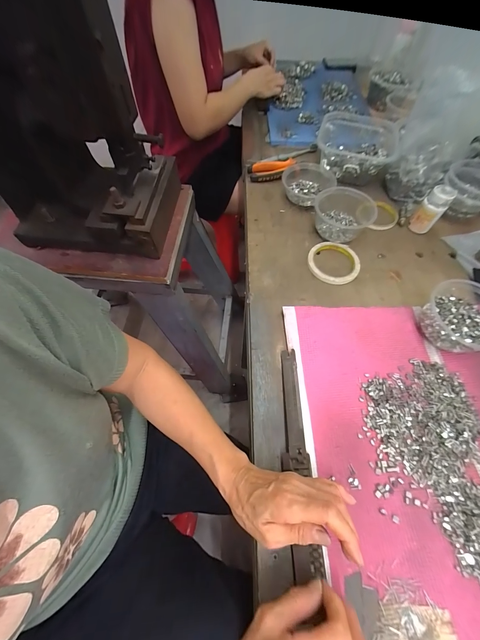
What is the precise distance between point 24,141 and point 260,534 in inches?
25.43

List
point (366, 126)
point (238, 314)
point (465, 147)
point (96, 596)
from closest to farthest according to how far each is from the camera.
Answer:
1. point (96, 596)
2. point (465, 147)
3. point (366, 126)
4. point (238, 314)

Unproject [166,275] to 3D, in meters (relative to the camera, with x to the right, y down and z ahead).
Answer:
(-0.152, -0.092, 0.524)

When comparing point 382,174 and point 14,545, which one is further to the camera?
point 382,174

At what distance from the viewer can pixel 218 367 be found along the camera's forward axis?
861 millimetres

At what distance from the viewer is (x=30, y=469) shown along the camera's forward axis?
0.209 meters

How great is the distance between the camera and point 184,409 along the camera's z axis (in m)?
0.338

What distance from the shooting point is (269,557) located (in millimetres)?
293

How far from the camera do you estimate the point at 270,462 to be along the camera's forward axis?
1.094ft

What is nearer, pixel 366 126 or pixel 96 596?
pixel 96 596

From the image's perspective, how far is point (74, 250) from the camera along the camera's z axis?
535mm

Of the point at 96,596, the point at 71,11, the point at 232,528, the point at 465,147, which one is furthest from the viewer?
the point at 232,528

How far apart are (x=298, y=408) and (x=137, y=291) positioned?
0.422 m

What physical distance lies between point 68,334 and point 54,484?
5.34 inches

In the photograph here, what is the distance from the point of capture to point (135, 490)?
0.387m

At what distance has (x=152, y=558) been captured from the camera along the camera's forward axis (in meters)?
0.418

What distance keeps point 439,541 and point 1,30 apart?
30.39 inches

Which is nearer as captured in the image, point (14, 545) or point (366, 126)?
point (14, 545)

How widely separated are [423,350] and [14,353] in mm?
504

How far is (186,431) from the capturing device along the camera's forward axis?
0.329m

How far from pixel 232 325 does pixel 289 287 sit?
32.93 inches

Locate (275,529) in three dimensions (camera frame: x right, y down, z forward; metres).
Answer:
(0.035, 0.208, 0.252)

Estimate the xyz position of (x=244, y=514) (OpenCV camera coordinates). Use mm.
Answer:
(4, 205, 267)
